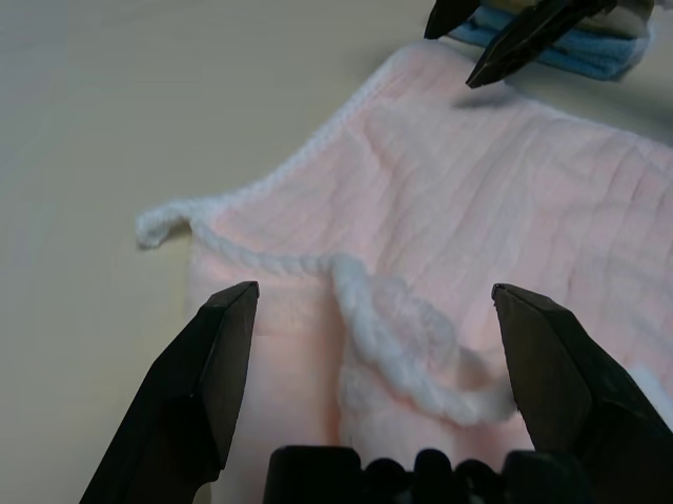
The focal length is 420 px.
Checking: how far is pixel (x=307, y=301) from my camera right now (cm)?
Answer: 16.2
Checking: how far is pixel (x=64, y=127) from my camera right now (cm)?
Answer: 25.3
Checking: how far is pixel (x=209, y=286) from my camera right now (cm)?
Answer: 16.4
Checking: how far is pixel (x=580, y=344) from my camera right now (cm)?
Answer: 8.2
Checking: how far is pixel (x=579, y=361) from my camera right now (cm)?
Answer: 7.8
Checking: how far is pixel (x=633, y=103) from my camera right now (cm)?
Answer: 31.5
